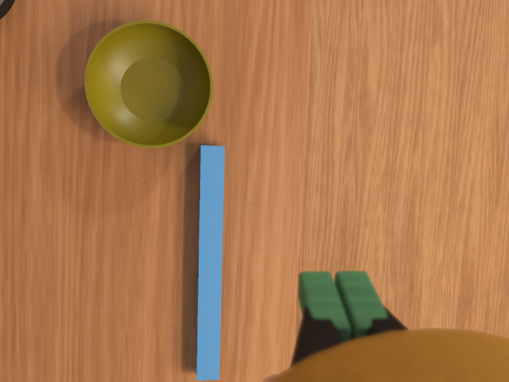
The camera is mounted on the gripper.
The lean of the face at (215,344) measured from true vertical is 90 degrees.
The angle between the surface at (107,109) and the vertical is 44 degrees.
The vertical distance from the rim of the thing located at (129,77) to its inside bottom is 0.030 meters.
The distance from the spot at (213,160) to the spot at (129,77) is 0.110 meters.
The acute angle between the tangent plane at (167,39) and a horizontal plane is 51 degrees.
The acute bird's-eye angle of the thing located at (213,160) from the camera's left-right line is 88 degrees.
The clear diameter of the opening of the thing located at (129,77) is 0.105 meters.
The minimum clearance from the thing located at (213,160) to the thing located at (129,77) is 0.017 meters.
